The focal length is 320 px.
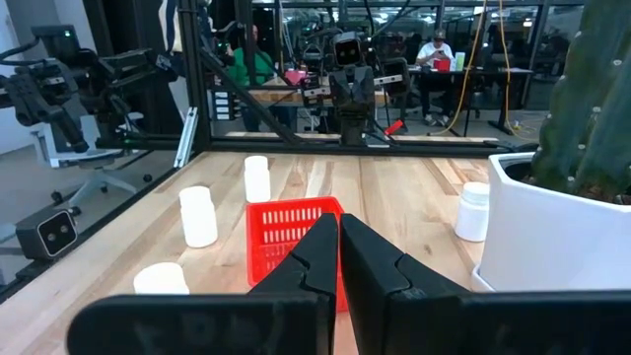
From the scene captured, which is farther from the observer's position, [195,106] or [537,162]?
[195,106]

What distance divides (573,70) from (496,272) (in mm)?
180

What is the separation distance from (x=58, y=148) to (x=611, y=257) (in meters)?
2.746

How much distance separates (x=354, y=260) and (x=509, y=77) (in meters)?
4.623

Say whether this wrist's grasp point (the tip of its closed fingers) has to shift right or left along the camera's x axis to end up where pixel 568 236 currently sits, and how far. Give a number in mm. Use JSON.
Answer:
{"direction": "right", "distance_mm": 177}

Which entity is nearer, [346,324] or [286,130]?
[346,324]

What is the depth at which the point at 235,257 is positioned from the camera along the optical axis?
0.390 m

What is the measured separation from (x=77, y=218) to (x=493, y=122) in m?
4.378

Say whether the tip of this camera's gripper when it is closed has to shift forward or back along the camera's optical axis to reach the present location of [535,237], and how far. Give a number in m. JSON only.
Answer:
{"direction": "forward", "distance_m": 0.142}

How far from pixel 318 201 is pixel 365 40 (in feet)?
1.049

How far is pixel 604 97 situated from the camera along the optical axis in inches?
8.87

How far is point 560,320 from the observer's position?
0.034 meters

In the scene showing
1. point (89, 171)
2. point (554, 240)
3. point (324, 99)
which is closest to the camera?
point (554, 240)

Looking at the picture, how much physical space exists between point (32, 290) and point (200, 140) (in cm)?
48.2

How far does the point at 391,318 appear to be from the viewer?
60 millimetres

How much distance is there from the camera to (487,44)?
12.668 ft

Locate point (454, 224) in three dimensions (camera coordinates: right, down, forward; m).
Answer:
(0.204, 0.069, 0.463)

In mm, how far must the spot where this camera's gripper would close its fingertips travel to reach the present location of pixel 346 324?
222

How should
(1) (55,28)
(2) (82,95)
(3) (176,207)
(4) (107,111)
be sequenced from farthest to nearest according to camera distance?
(4) (107,111)
(2) (82,95)
(1) (55,28)
(3) (176,207)

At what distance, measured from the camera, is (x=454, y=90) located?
3756 mm

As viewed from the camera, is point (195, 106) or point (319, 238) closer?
point (319, 238)

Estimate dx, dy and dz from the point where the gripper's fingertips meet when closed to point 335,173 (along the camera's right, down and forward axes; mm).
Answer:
(35, -25, 543)

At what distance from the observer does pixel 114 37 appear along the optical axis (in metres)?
2.984

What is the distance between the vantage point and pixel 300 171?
0.664 m

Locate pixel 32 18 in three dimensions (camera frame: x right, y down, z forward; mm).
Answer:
(-2675, -1503, 3027)

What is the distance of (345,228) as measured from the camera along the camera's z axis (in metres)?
0.092

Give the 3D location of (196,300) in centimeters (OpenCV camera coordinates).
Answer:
(-1.2, 1.3, 3.4)
